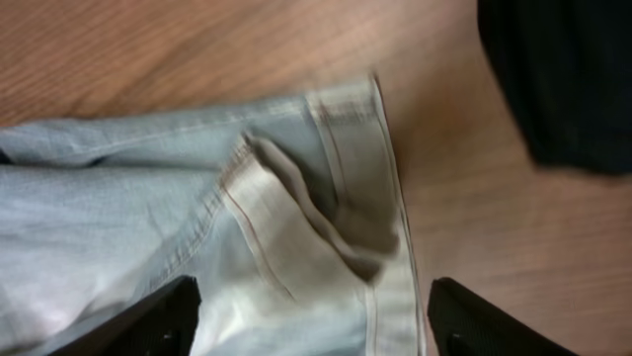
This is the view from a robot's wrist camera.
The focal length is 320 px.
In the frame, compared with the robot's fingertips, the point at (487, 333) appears lower.
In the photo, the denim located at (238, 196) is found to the left of the gripper.
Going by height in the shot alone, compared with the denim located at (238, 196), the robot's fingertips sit lower.
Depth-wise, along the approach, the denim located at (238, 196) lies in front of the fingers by 11 cm.
